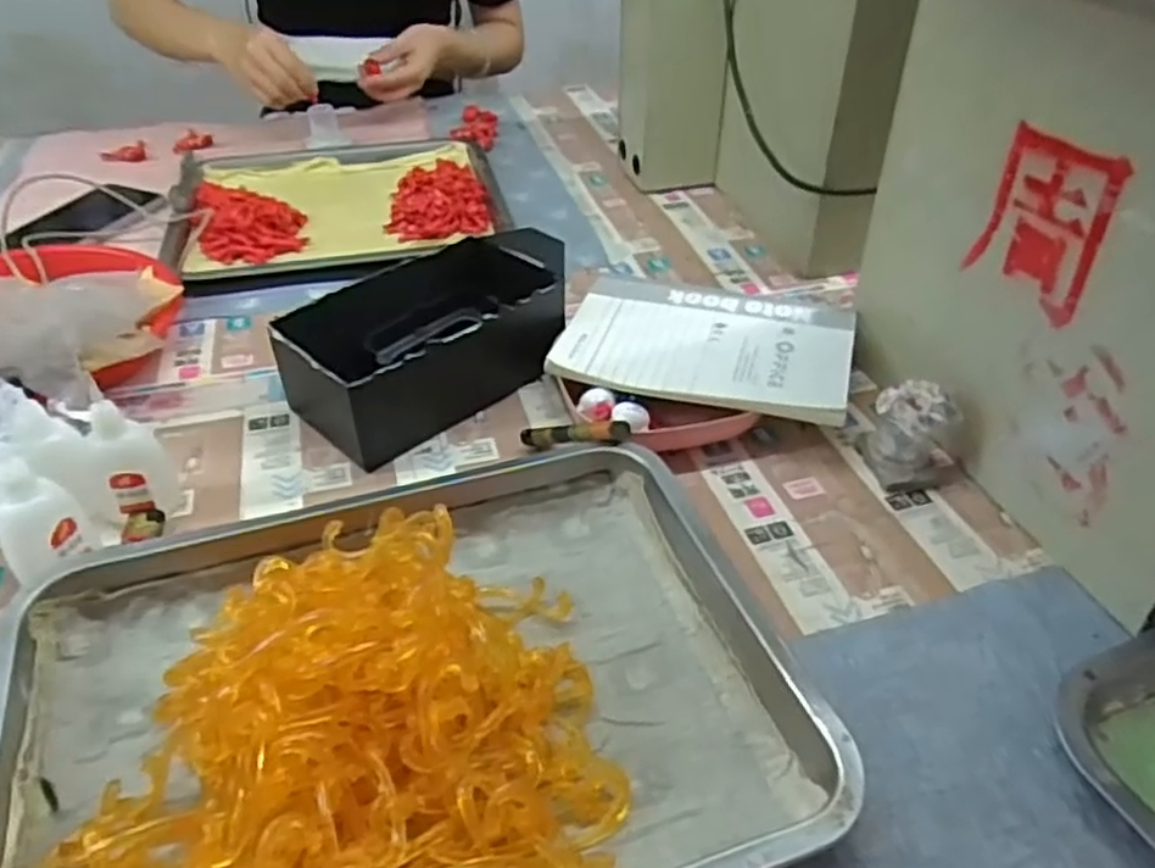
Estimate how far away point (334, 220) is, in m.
0.809
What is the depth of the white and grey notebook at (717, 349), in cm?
58.8
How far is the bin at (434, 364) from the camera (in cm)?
58.4
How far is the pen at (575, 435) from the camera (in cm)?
52.1
